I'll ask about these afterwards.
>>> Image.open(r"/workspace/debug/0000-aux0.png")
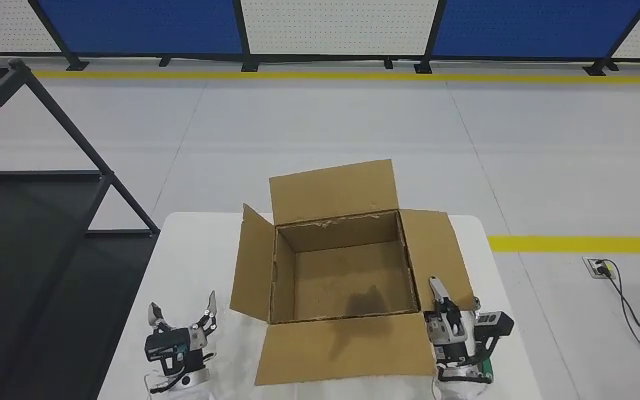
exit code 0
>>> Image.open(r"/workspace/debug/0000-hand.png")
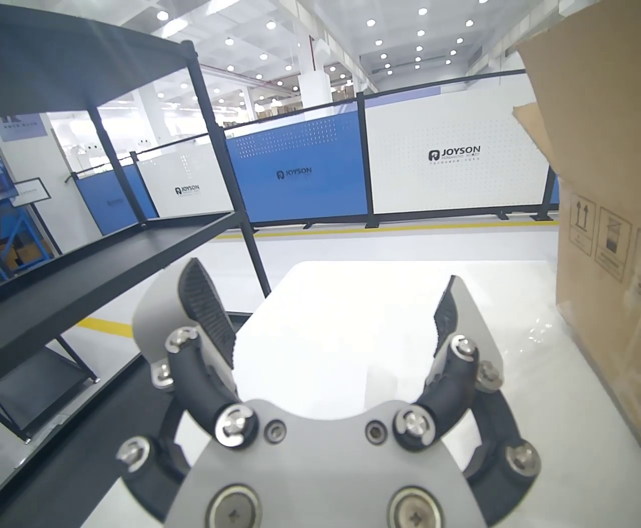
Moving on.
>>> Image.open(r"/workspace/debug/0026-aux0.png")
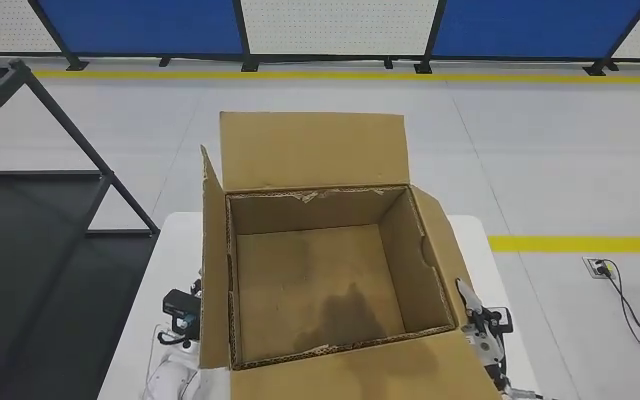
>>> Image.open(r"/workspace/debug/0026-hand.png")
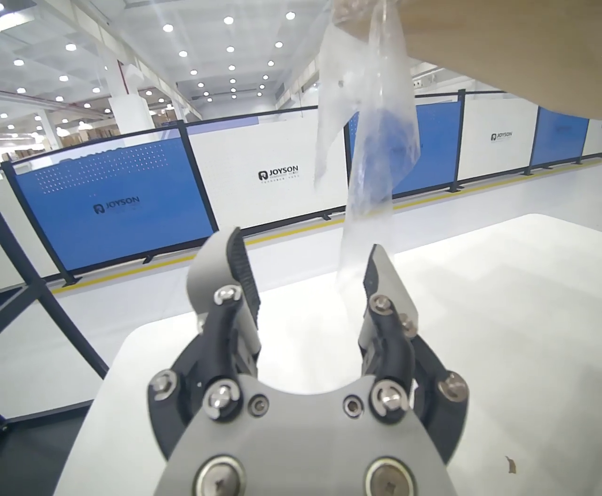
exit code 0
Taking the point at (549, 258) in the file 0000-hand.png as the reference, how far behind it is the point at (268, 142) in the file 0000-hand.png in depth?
I'd say 2.9 feet.
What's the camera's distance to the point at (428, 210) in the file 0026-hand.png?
Roughly 7.7 feet.
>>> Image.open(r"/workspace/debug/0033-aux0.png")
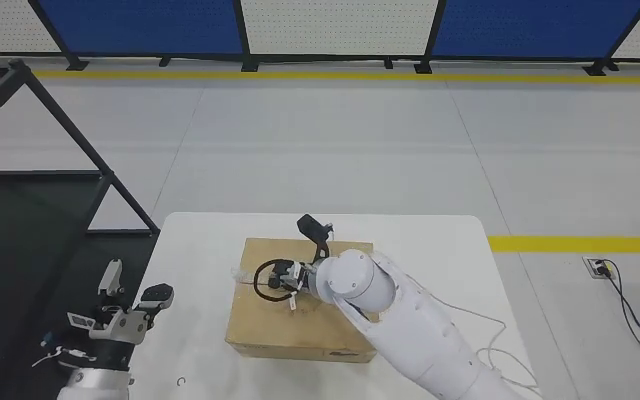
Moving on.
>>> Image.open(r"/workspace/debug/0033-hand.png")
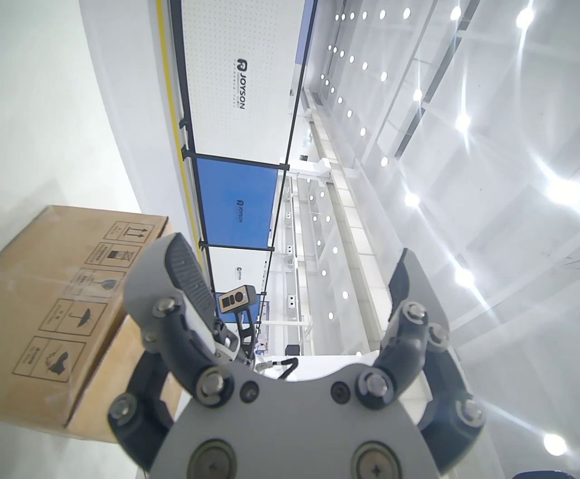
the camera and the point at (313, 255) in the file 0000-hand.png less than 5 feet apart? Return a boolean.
False
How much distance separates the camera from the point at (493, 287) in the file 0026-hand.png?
1.1 feet, roughly.
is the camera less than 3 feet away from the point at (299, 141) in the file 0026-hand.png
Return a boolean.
False
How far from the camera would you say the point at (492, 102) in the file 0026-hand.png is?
The camera is 8.0 feet from the point at (492, 102) in the file 0026-hand.png.
